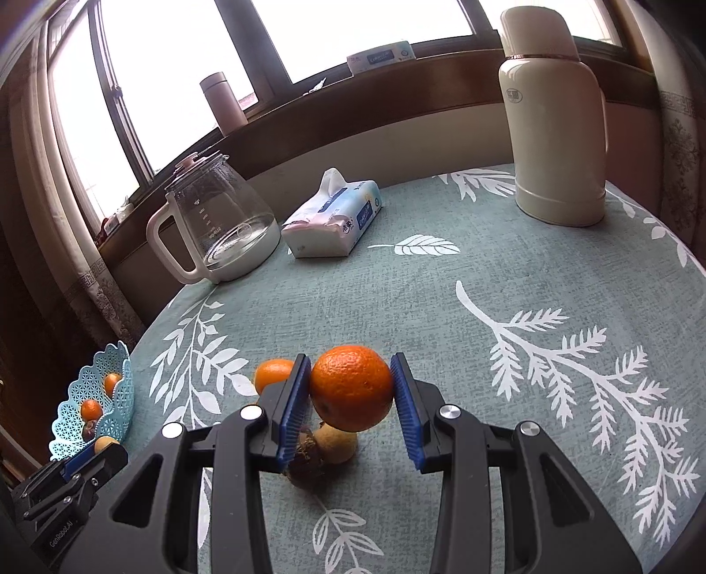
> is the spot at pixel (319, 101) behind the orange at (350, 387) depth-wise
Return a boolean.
true
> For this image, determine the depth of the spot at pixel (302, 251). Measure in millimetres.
350 millimetres or so.
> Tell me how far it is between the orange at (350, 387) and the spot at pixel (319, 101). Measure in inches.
Roughly 20.2 inches.
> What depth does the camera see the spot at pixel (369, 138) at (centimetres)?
About 45.8 centimetres from the camera.
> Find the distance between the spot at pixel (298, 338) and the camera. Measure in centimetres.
Roughly 23.9 centimetres.
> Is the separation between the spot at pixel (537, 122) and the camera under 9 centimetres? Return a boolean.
false
